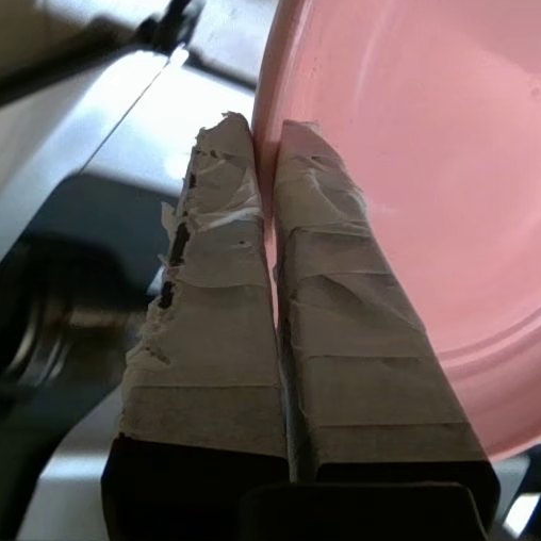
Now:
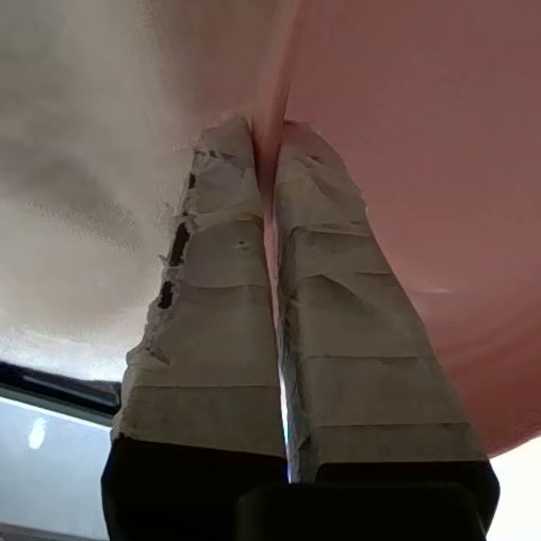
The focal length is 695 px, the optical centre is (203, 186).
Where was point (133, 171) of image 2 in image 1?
out of view
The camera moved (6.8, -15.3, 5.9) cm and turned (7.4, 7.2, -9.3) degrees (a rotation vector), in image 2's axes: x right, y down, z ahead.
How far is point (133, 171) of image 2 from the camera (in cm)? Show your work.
Match in image 1: out of view, so can't triangulate
Depth by eye ~ 16.9 cm
